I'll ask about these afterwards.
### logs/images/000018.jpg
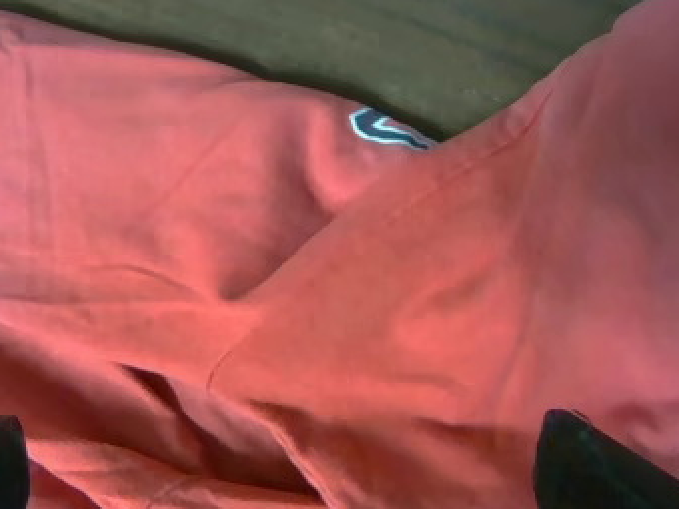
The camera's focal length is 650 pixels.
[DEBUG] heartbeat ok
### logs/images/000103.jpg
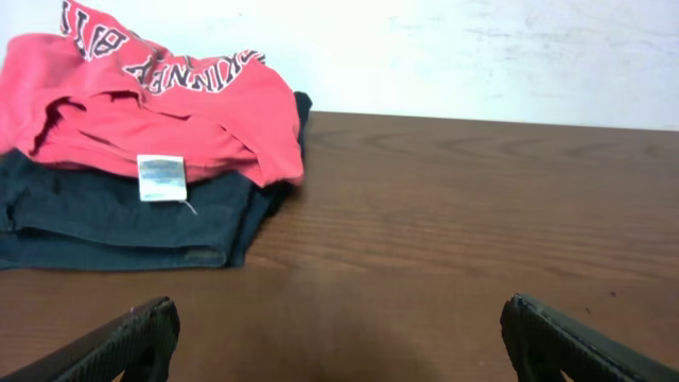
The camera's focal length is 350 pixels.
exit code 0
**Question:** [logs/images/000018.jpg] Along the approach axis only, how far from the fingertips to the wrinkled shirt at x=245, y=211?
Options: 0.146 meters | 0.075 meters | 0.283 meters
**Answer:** 0.146 meters

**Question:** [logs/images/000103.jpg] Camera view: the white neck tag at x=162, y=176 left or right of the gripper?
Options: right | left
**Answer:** left

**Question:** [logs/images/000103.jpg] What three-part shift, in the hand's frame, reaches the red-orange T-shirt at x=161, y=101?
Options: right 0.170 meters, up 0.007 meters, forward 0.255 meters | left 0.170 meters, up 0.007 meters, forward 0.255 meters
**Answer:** left 0.170 meters, up 0.007 meters, forward 0.255 meters

